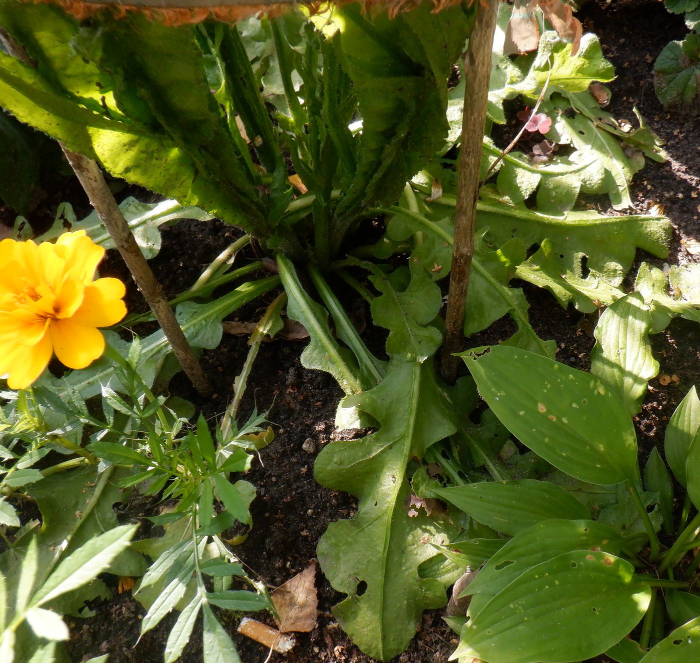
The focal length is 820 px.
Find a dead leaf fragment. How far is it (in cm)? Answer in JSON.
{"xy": [297, 602], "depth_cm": 49.0}
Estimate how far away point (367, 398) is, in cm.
49.3
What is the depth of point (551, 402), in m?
0.462
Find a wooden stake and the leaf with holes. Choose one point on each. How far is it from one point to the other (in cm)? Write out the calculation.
Wooden stake: at (136, 264), depth: about 45.7 cm
Leaf with holes: at (558, 412), depth: about 46.1 cm
Gap in the image plane: about 24.9 cm
Depth gap = 46.1 - 45.7 = 0.4 cm
Total distance = sqrt(gap in the image plane^2 + depth gap^2) = sqrt(24.9^2 + 0.4^2) = 24.9 cm
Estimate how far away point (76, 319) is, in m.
0.379
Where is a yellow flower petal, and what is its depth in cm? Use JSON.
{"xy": [75, 342], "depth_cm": 37.7}
